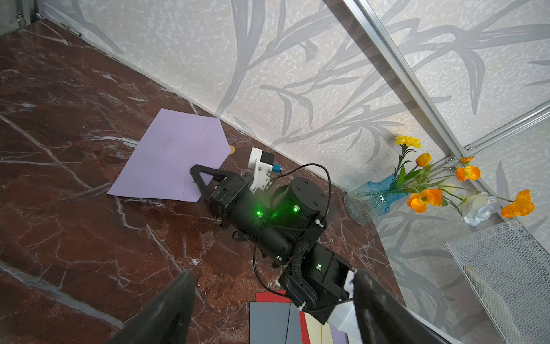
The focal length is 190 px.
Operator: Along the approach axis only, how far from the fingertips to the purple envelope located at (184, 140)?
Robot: Still 29.5 centimetres.
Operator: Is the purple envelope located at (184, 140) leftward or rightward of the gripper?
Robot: The purple envelope located at (184, 140)? left.
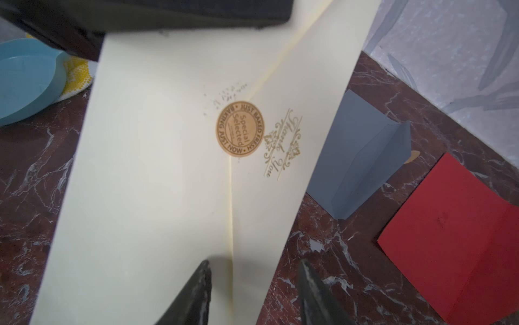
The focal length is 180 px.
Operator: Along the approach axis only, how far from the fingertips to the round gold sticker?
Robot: Still 2.3 centimetres.
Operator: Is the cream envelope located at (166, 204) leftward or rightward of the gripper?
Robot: The cream envelope located at (166, 204)? left.
